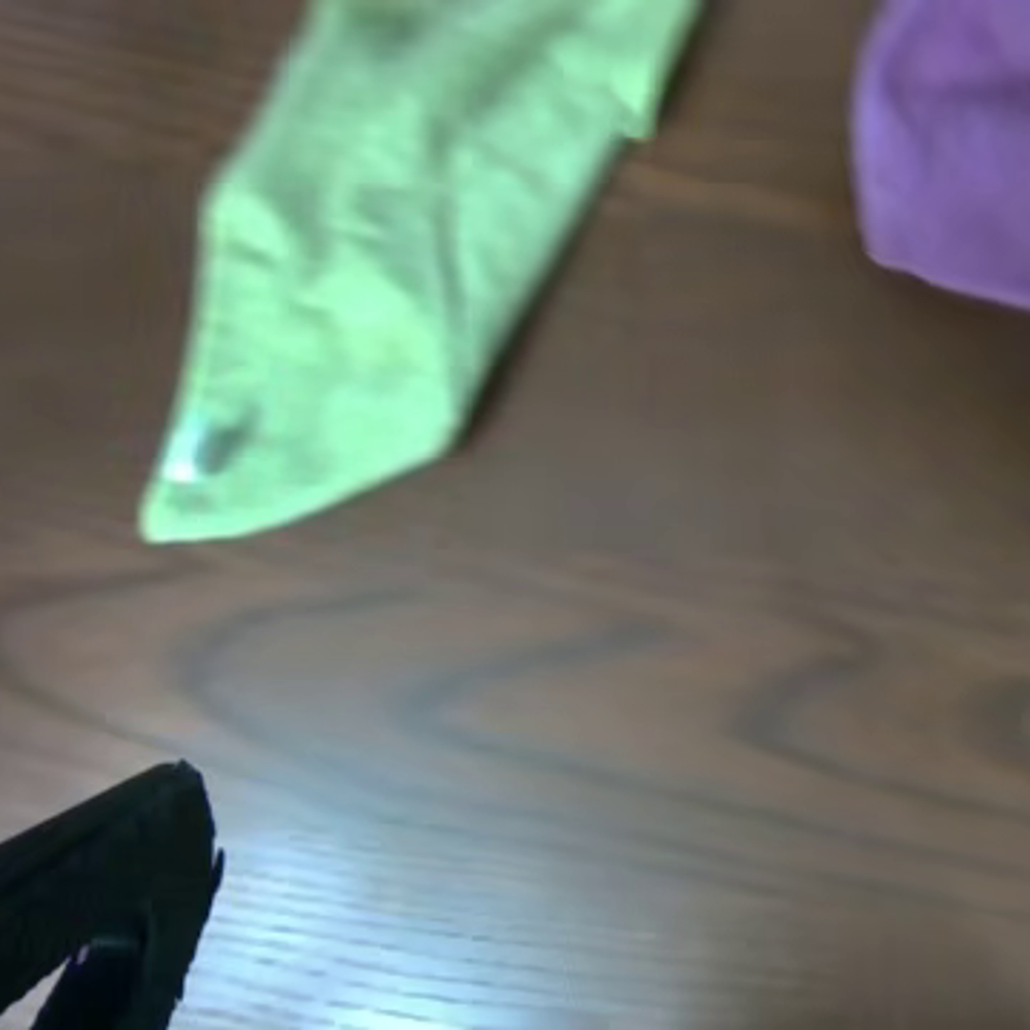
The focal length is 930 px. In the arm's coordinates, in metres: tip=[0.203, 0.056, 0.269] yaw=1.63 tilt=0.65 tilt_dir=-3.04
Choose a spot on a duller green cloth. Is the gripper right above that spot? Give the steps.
Duller green cloth: pixel (456, 110)
Going straight down, the gripper lands at: (673, 752)
Error right in the image ≈ -0.087 m
Error up in the image ≈ 0.253 m
Image right, in the arm's axes = (cos(yaw), sin(yaw)) = (cos(1.63), sin(1.63)) = (-0.059, 0.998)
Image up, in the arm's axes = (-sin(yaw), cos(yaw)) = (-0.998, -0.059)
Move = error right × image right + error up × image up = -0.087 × (-0.059, 0.998) + 0.253 × (-0.998, -0.059) = (-0.247, -0.102) m
Target = tip + move = (0.203, 0.056) + (-0.247, -0.102) = (-0.044, -0.046) m
Length of the move = √((-0.247)² + (-0.102)²) = 0.267 m
Lined up (within 0.02 m)? 0.267 ≥ 0.02, so no
